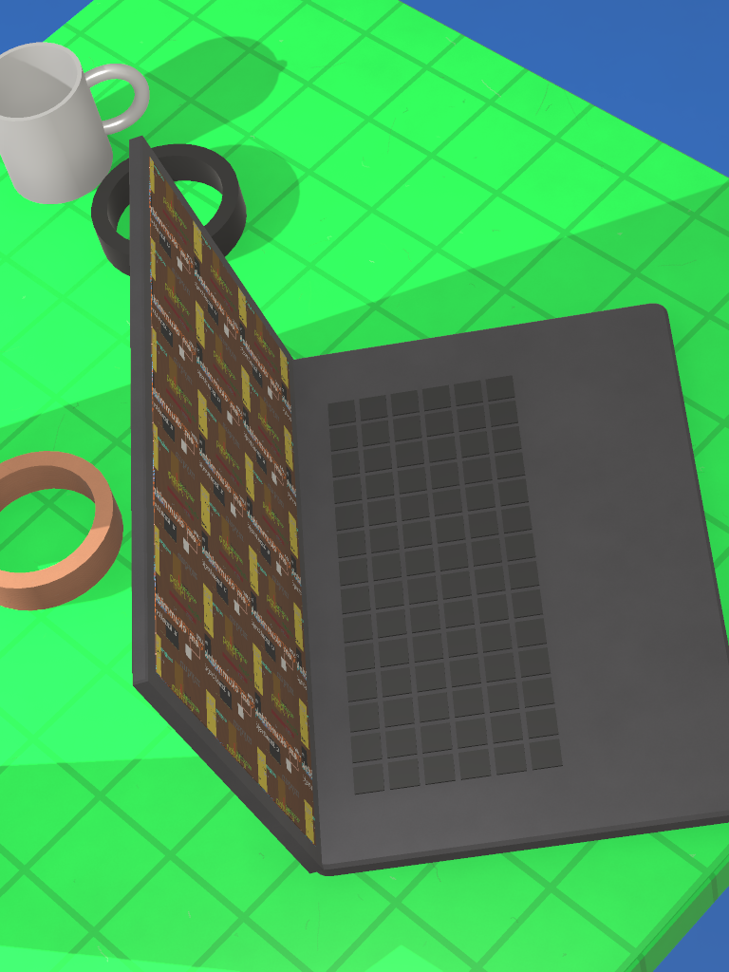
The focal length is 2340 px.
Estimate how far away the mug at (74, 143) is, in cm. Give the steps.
True span ≈ 9.6 cm
Endpoints: (74, 54), (74, 199)
Span in pixels = 199 - 54 = 145 px
Depth = focal length × true span / span in pixels = 2340 × 9.6 / 145 = 154.9 cm
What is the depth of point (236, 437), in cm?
127.6
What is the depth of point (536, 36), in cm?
251.4
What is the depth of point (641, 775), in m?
1.22
